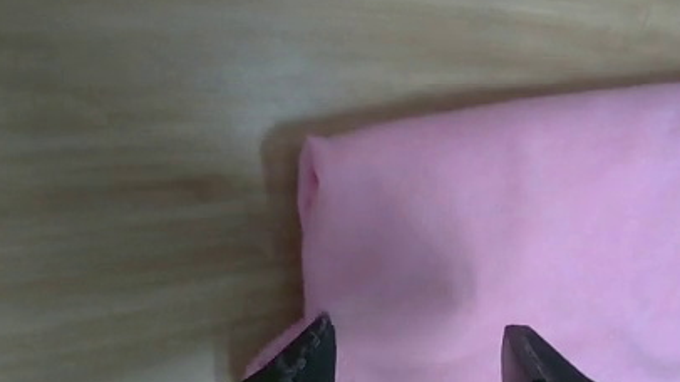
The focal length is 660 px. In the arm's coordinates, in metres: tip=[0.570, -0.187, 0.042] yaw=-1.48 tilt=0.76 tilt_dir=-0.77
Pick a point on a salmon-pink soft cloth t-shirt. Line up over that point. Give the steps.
Salmon-pink soft cloth t-shirt: pixel (612, 220)
Spot straight below the gripper: (396, 310)
Gap right in the image ≈ 0.076 m
Gap up in the image ≈ 0.006 m
Image right, in the arm's axes = (cos(yaw), sin(yaw)) = (cos(-1.48), sin(-1.48)) = (0.091, -0.996)
Image up, in the arm's axes = (-sin(yaw), cos(yaw)) = (0.996, 0.091)
Move = gap right × image right + gap up × image up = 0.076 × (0.091, -0.996) + 0.006 × (0.996, 0.091) = (0.013, -0.075) m
New position = tip + move = (0.570, -0.187) + (0.013, -0.075) = (0.583, -0.262) m
Distance to move = √(0.013² + (-0.075)²) = 0.076 m
Lined up already (within 0.02 m)? 0.076 ≥ 0.02, so no
